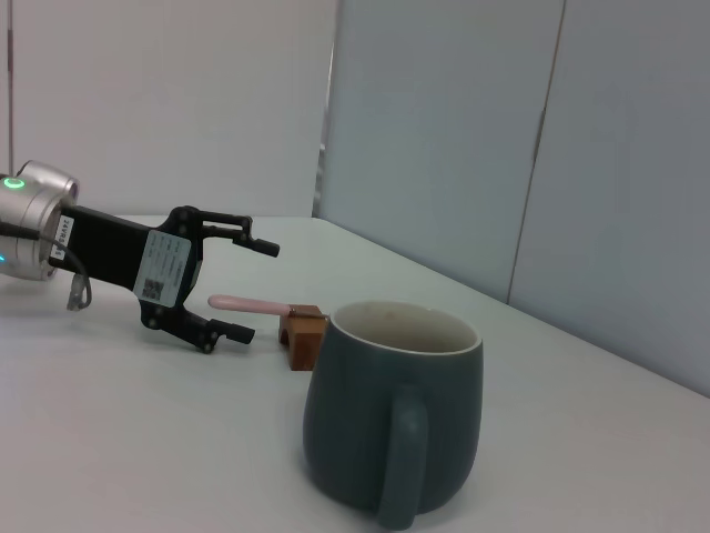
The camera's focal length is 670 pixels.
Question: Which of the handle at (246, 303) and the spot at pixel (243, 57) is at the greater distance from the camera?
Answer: The spot at pixel (243, 57) is further.

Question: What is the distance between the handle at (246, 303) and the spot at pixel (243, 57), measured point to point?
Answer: About 20.3 inches apart.

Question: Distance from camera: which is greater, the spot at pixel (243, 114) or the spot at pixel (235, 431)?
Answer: That's the spot at pixel (243, 114).

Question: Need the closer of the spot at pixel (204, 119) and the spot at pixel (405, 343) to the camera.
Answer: The spot at pixel (405, 343), it seems.

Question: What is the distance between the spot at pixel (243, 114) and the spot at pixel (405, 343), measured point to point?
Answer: Straight line: 25.1 inches.

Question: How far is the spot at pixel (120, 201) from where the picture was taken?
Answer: The camera is 35.0 inches from the spot at pixel (120, 201).

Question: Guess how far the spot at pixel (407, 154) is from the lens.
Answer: Roughly 34.2 inches.

